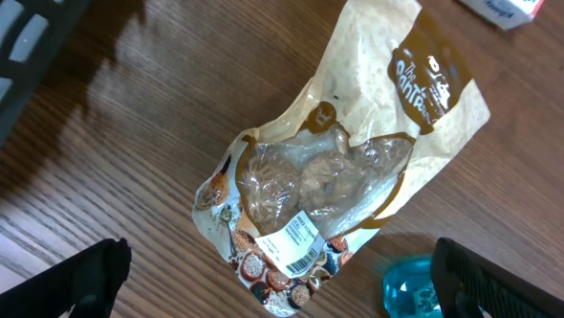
Which way must you shift to be aligned with the snack bag near (322, 170): left or right? right
distance gripper fingertips→the white printed label near (292, 246) in inches? Just the number. 4.6
From the fingertips, how far forward (along the gripper axis) is the snack bag near (322, 170) in inches? Just the number. 4.0
